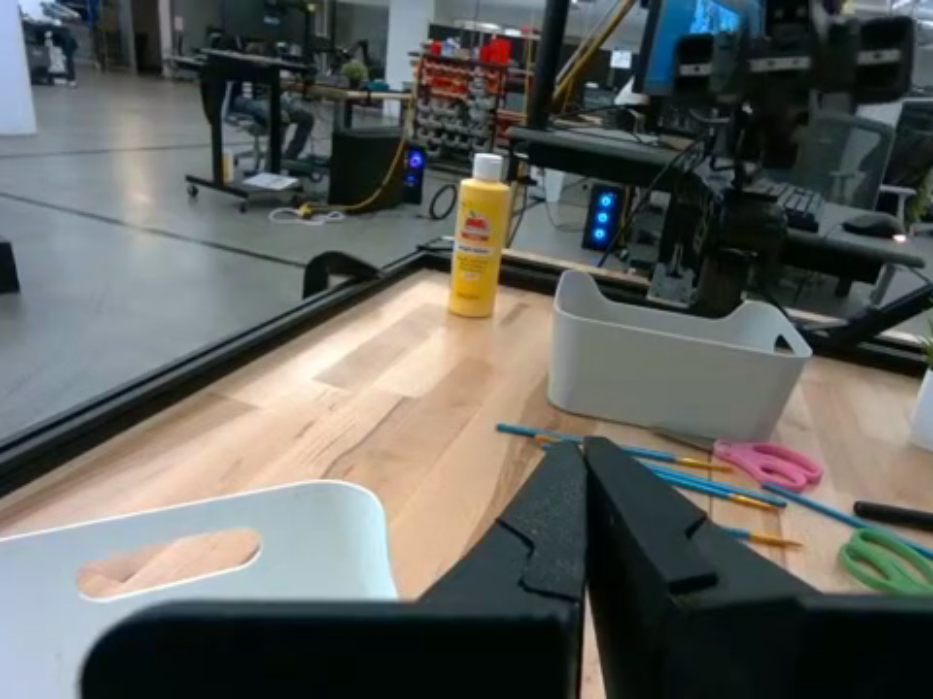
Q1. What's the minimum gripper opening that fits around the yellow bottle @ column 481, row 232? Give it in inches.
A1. 1.9 inches

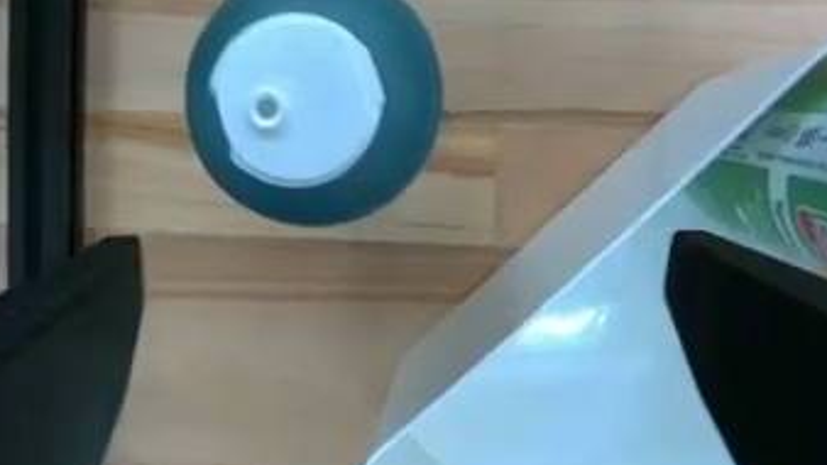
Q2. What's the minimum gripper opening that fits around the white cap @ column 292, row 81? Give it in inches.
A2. 1.0 inches

